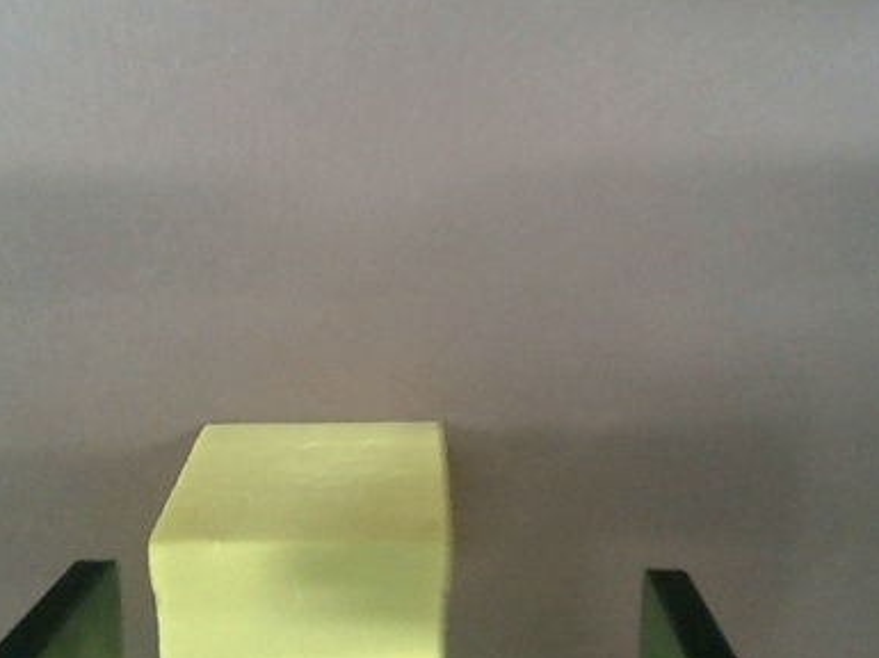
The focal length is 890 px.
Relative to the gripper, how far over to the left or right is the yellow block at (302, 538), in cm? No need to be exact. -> 2 centimetres to the left, more or less.
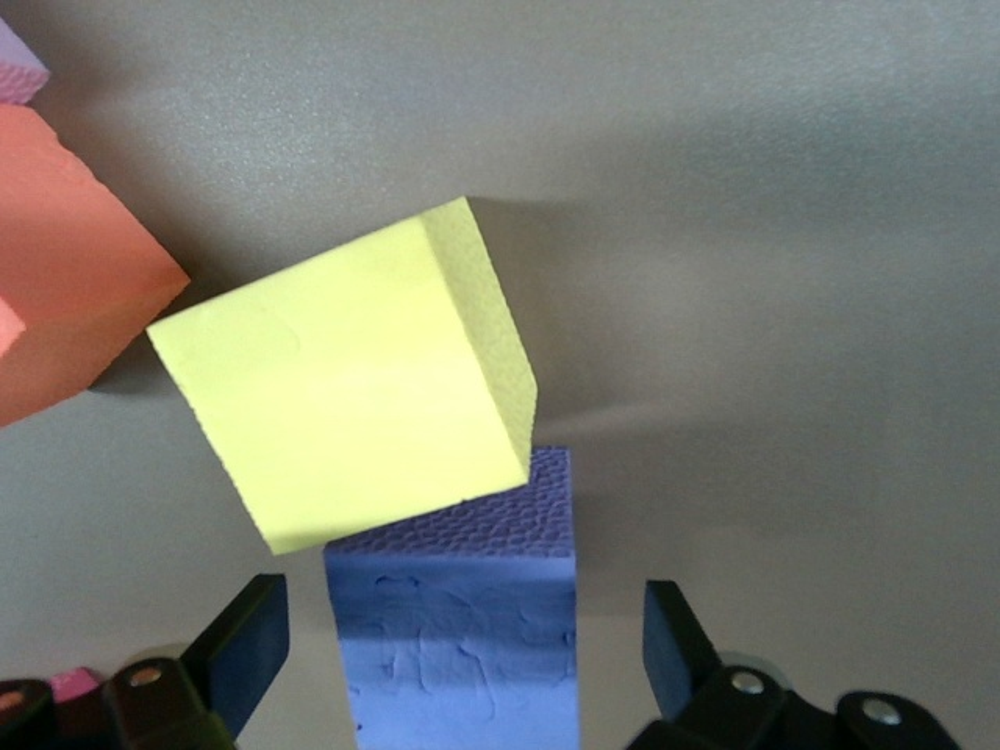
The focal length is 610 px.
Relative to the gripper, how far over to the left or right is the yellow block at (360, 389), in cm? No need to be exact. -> 2 centimetres to the left, more or less.
